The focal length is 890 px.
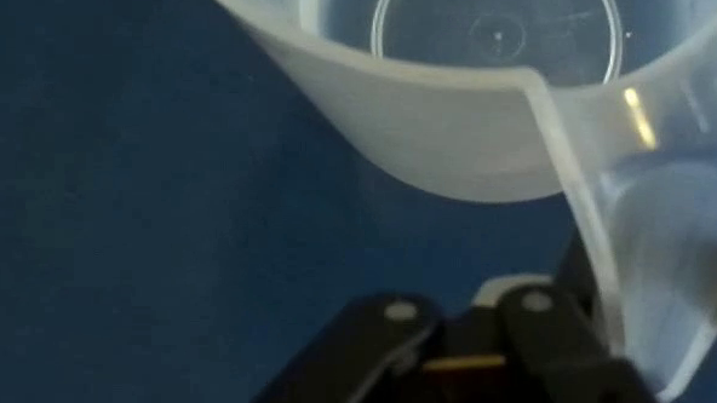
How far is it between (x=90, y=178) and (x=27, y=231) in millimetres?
25

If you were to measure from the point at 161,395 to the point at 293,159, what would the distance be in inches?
3.49

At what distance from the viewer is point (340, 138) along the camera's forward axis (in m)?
0.311

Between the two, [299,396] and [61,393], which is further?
[61,393]

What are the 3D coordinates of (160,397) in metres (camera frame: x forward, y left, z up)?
(0.312, 0.063, -0.064)

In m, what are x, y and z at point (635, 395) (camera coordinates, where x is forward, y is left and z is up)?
(0.096, -0.031, -0.022)

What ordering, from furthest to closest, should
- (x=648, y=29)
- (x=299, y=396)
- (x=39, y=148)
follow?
(x=39, y=148), (x=648, y=29), (x=299, y=396)

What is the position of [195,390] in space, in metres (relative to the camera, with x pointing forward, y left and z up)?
(0.313, 0.053, -0.062)

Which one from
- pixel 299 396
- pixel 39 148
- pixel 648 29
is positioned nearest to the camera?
pixel 299 396

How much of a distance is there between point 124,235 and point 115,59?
0.058m

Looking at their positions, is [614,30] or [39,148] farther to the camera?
[39,148]

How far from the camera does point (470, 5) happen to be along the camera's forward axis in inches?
9.83

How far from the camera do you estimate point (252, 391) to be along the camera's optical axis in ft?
1.031

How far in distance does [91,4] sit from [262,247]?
97mm

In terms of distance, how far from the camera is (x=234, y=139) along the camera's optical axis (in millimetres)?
309

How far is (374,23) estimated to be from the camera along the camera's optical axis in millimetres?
252

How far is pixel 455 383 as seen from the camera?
0.118 meters

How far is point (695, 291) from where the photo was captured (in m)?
0.138

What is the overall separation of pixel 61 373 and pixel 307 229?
0.089 meters

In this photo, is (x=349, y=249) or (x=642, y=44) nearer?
(x=642, y=44)

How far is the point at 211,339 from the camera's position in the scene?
1.024 ft

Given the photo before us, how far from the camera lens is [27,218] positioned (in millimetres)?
306
